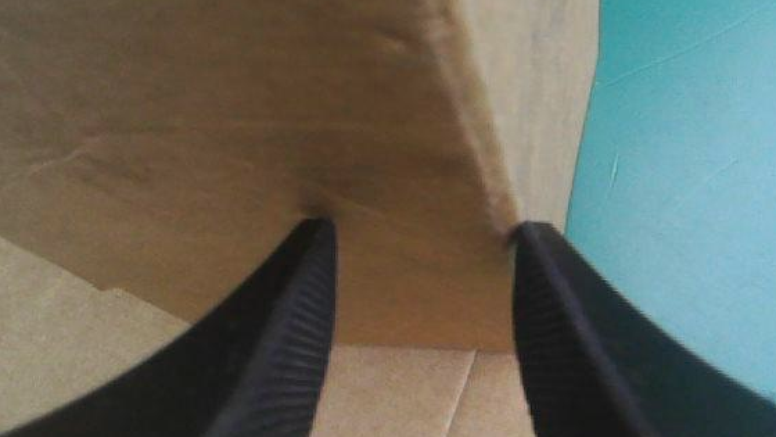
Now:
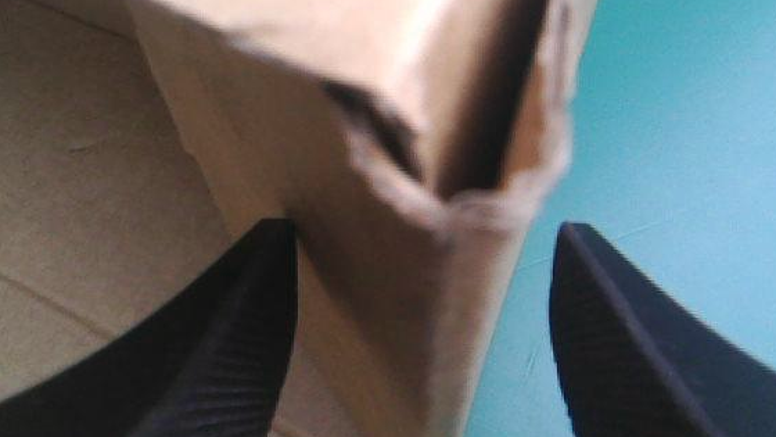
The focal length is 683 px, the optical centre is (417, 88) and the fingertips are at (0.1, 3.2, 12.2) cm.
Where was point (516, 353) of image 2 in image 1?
[600, 163]
